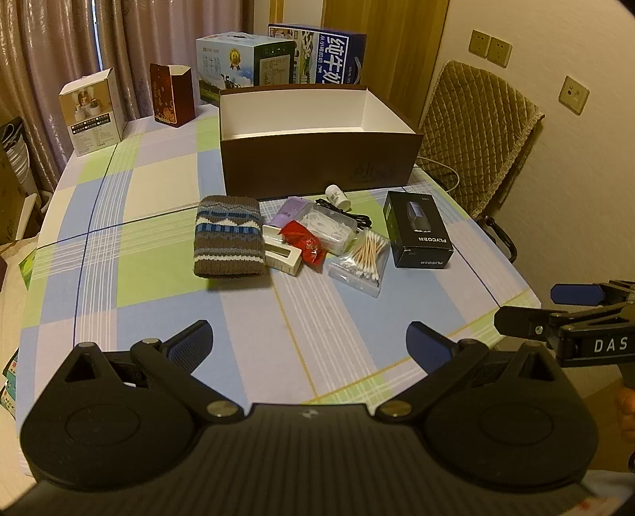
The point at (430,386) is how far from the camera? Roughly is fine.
approximately 7 cm
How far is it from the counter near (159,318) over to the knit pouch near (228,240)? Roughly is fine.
approximately 13 cm
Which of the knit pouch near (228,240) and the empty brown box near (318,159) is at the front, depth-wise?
the knit pouch
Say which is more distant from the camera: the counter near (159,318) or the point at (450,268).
the point at (450,268)
